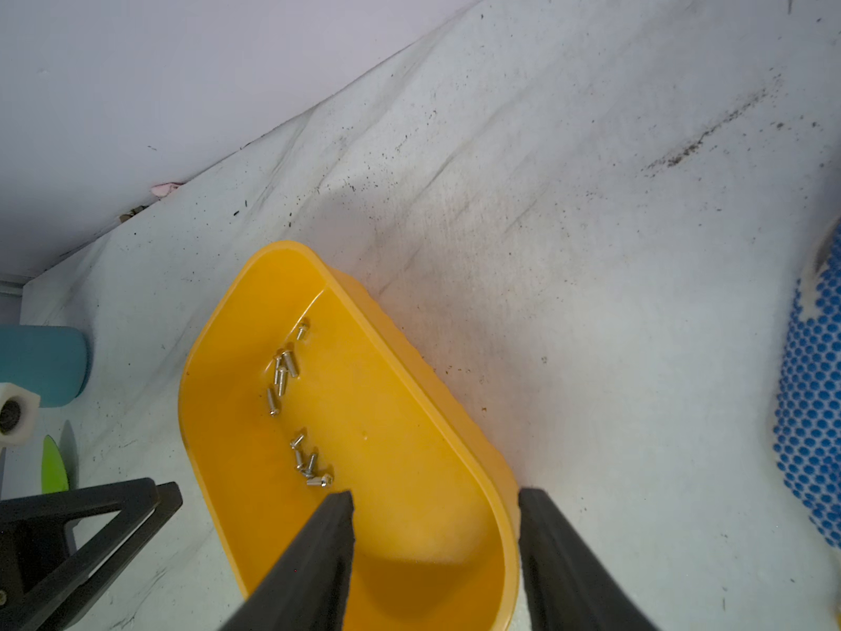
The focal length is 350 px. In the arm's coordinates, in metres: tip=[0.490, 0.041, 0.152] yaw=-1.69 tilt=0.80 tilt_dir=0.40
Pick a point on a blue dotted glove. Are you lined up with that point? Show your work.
Blue dotted glove: pixel (834, 351)
Where the gripper would land, going straight down: (535, 447)
Gap right in the image: about 0.127 m
Gap up in the image: about 0.045 m
Image right, in the arm's axes = (cos(yaw), sin(yaw)) = (cos(-1.69), sin(-1.69)) = (-0.119, -0.993)
Image up, in the arm's axes = (-sin(yaw), cos(yaw)) = (0.993, -0.119)
Move = gap right * image right + gap up * image up = 0.127 * (-0.119, -0.993) + 0.045 * (0.993, -0.119) = (0.030, -0.131) m
Goal = tip + move = (0.490, 0.041) + (0.030, -0.131) = (0.520, -0.090) m
Distance to move = sqrt(0.030^2 + (-0.131)^2) = 0.134 m
Lined up (within 0.02 m)? 0.134 >= 0.02, so no
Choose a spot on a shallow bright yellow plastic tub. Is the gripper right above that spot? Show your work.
Shallow bright yellow plastic tub: pixel (400, 445)
Where the gripper would land, going straight down: (535, 447)
Gap right in the image: about -0.095 m
Gap up in the image: about -0.005 m
Image right, in the arm's axes = (cos(yaw), sin(yaw)) = (cos(-1.69), sin(-1.69)) = (-0.119, -0.993)
Image up, in the arm's axes = (-sin(yaw), cos(yaw)) = (0.993, -0.119)
Move = gap right * image right + gap up * image up = -0.095 * (-0.119, -0.993) + (-0.005) * (0.993, -0.119) = (0.006, 0.095) m
Goal = tip + move = (0.490, 0.041) + (0.006, 0.095) = (0.496, 0.136) m
Distance to move = sqrt(0.006^2 + 0.095^2) = 0.095 m
Lined up (within 0.02 m)? 0.095 >= 0.02, so no
